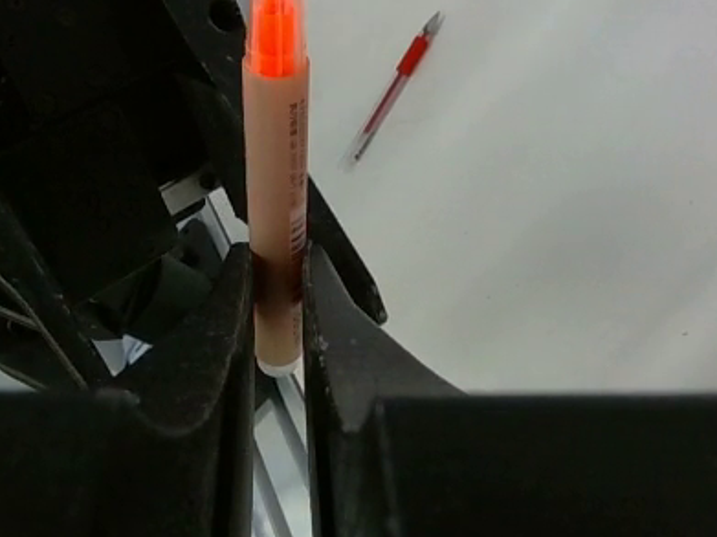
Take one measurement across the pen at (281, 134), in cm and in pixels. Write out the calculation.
Physical size ≈ 1.0 cm
Endpoints: (244, 134), (307, 134)
Size in pixels = 307 - 244 = 63 px
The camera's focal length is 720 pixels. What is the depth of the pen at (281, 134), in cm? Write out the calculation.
Depth = focal length × physical size / size in pixels = 720 × 1.0 / 63 = 11.4 cm
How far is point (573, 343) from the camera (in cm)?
33.3
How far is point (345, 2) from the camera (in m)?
0.631
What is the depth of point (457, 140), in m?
0.452
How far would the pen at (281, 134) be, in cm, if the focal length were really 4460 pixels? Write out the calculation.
Depth = focal length × physical size / size in pixels = 4460 × 1.0 / 63 = 70.8 cm
